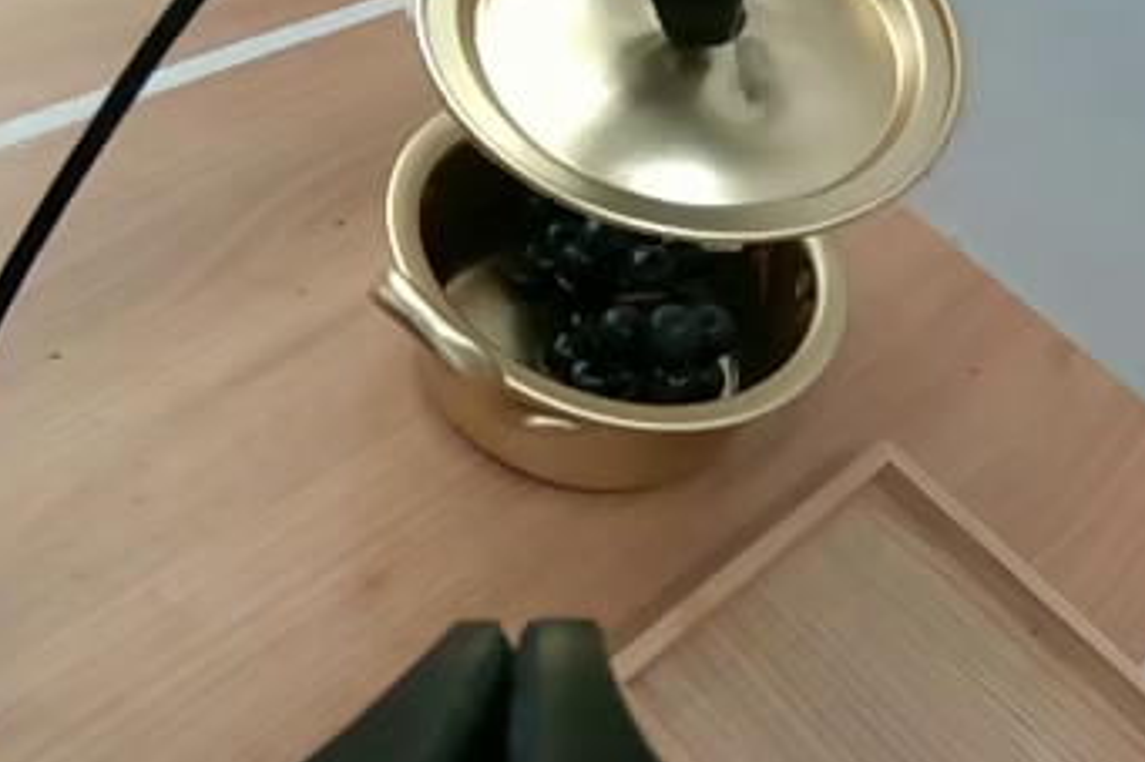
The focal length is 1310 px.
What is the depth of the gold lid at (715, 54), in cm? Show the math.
Actual size ≈ 16.7 cm
Opposite edges: (421, 34), (957, 71)
Apparent size = √((957 − 421)² + (71 − 34)²) = 537 px
Depth = focal length × actual size / apparent size = 1310 × 16.7 / 537 = 40.7 cm
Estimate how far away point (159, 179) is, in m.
0.51
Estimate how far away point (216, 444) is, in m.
0.44
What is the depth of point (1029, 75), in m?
0.56
